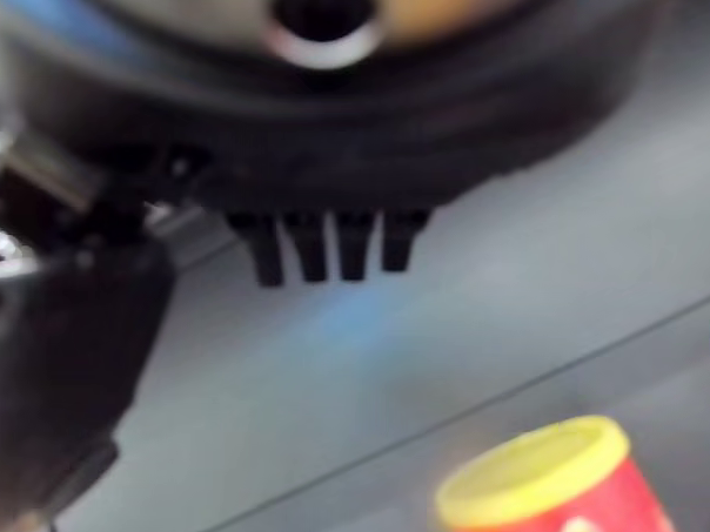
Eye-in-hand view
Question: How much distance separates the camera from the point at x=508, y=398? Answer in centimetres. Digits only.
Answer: 32

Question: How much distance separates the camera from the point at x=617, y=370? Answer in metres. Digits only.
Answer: 0.30

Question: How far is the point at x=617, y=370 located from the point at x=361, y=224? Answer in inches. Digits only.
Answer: 12

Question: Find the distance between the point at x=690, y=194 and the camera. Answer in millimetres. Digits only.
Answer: 329

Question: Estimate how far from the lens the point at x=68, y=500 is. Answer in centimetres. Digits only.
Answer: 9

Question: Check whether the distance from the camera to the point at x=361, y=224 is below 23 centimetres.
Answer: Yes.

